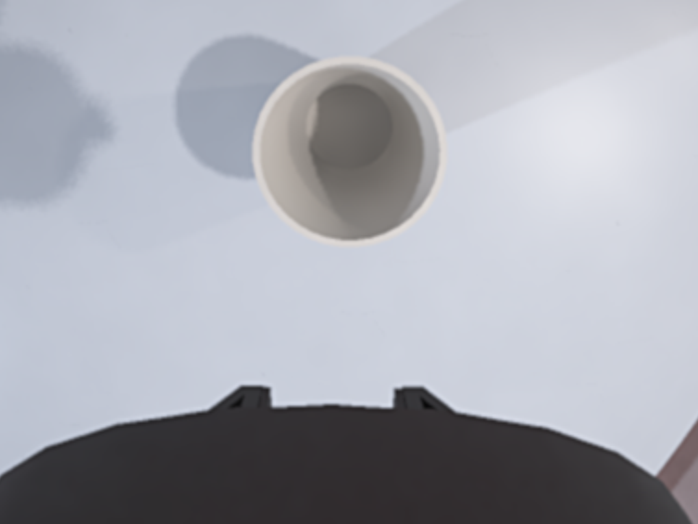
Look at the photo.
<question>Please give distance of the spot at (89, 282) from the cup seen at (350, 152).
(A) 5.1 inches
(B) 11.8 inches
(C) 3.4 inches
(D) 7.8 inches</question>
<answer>(D) 7.8 inches</answer>
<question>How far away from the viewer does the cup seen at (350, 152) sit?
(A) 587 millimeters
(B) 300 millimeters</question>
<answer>(B) 300 millimeters</answer>
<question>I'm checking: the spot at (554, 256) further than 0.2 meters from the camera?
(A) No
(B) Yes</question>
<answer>(B) Yes</answer>
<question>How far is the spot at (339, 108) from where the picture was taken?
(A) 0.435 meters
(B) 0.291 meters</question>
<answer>(B) 0.291 meters</answer>
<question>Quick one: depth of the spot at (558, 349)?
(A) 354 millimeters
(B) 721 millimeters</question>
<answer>(A) 354 millimeters</answer>
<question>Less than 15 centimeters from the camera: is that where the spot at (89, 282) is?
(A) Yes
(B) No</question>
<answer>(B) No</answer>
